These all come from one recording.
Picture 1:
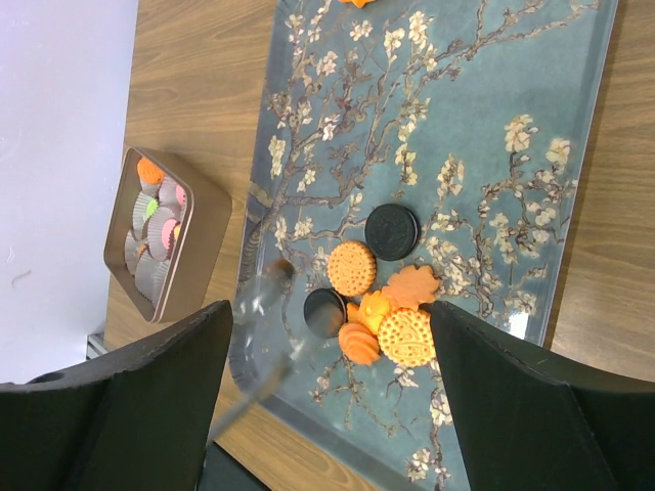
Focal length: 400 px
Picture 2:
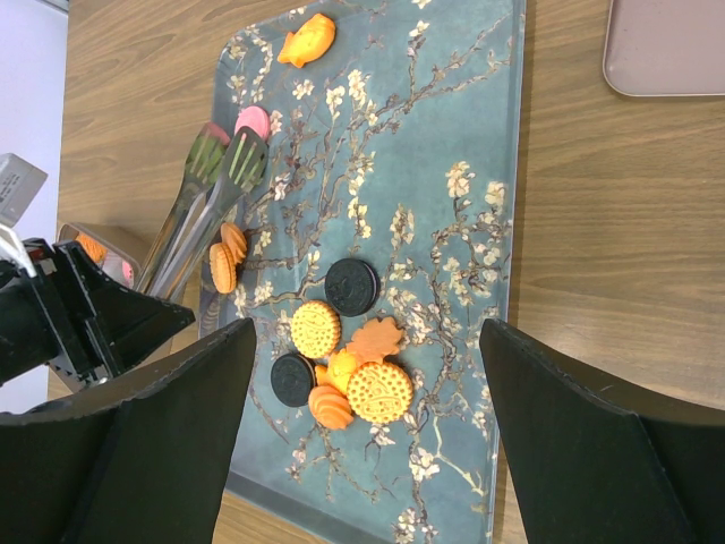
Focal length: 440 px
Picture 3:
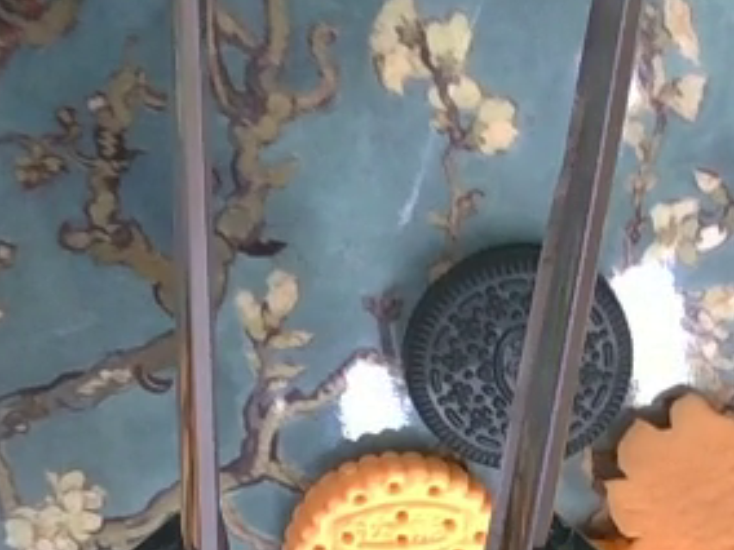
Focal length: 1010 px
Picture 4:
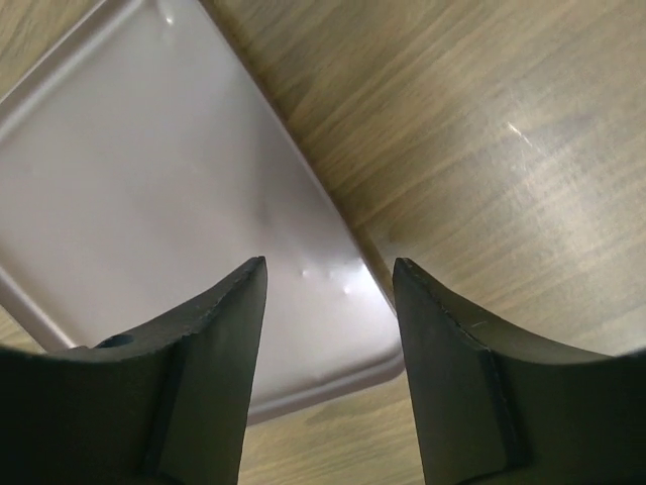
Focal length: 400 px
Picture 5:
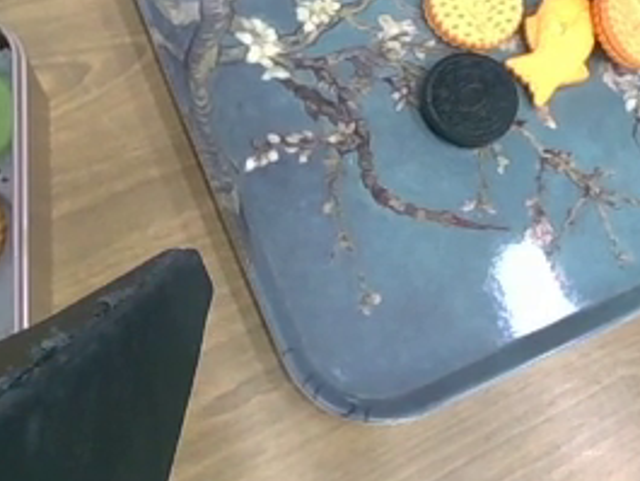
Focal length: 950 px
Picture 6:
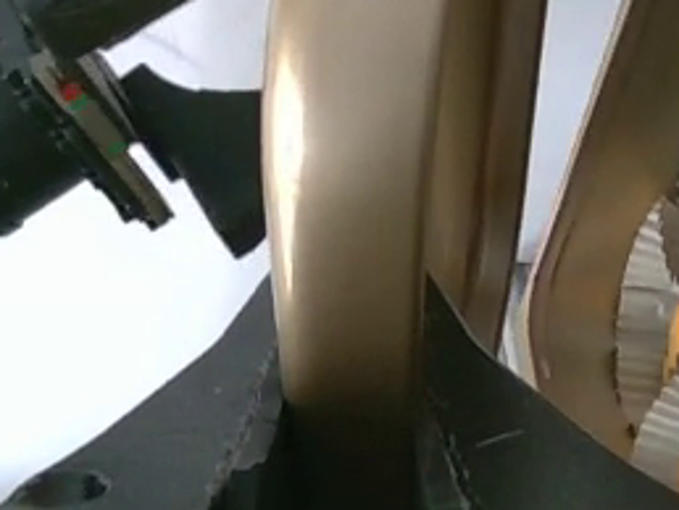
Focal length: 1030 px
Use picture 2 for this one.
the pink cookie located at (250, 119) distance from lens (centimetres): 42.3
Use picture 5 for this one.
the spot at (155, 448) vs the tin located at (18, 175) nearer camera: spot at (155, 448)
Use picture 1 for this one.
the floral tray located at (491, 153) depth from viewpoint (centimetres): 28.2
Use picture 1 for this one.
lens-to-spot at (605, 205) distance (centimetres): 24.3
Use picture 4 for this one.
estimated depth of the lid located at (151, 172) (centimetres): 17.8
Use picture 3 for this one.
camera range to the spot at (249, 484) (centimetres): 21.6
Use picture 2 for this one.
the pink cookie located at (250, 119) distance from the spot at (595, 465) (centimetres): 42.0
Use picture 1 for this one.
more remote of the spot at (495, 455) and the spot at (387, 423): spot at (387, 423)
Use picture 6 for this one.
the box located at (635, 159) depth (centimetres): 36.0
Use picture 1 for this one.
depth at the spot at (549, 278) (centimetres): 25.7
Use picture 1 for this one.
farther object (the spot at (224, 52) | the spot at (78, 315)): spot at (78, 315)
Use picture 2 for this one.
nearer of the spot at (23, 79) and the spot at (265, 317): spot at (265, 317)
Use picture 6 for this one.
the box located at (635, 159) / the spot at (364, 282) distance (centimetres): 29.2
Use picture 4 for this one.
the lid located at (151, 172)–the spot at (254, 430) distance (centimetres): 15.1
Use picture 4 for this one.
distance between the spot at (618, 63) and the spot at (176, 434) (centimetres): 16.7
